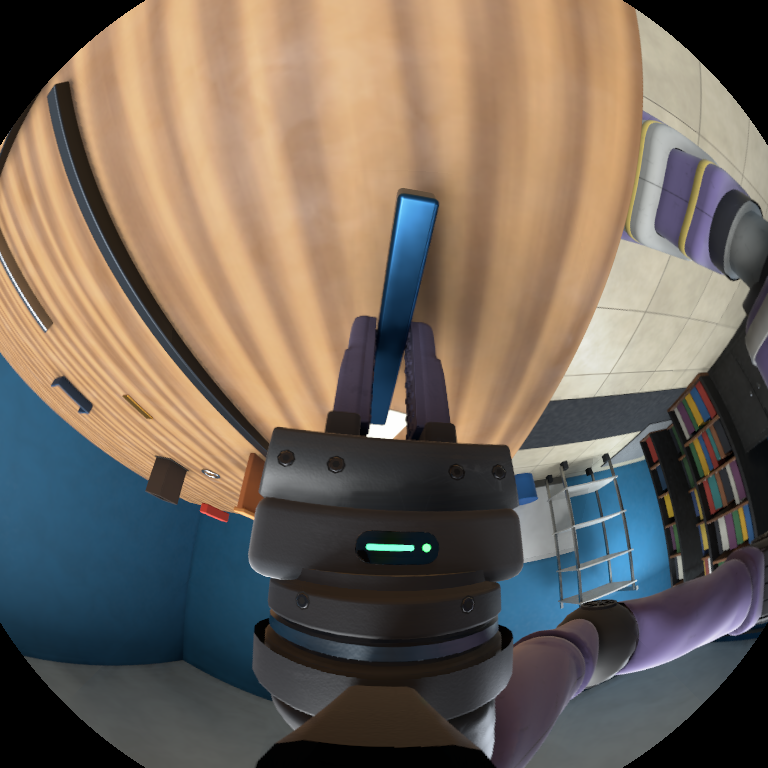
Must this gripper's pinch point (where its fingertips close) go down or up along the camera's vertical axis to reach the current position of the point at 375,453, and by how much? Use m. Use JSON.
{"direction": "down", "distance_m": 0.043}

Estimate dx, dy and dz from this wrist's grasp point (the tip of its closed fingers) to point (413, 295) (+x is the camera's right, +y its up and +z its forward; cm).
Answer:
(0.8, 1.0, -2.6)

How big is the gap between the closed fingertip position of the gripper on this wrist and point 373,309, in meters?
0.045

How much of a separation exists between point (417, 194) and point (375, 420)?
13.3cm

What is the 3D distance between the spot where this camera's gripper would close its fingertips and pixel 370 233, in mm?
54

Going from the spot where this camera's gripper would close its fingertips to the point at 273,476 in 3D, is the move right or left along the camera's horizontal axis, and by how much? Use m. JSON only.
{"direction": "left", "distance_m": 0.031}

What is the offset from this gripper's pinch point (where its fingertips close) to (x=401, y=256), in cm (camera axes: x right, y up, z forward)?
(0.3, 2.0, -3.9)

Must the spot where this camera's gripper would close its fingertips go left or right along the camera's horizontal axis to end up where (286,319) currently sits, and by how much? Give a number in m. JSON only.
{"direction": "left", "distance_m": 0.069}

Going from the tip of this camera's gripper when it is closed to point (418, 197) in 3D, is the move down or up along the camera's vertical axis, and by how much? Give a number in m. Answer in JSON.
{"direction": "up", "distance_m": 0.035}

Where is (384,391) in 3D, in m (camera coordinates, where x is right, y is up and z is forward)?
(0.000, -0.004, 0.150)

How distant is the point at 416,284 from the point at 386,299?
14 mm

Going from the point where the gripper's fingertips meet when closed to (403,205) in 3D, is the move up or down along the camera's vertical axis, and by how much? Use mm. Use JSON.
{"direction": "up", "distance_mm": 32}

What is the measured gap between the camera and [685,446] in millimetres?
1344

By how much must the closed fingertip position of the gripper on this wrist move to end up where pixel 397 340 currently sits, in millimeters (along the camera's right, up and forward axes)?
(2, -5, -7)

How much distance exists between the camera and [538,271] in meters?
0.135

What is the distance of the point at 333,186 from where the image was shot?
4.16 inches

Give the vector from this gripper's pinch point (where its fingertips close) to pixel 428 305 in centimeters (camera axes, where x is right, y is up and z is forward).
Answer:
(2.4, 2.4, 3.4)

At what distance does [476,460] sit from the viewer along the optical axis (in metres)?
0.071

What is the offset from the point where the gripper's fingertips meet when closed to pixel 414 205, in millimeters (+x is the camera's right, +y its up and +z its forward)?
(6, 32, -54)

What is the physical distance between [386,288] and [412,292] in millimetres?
10
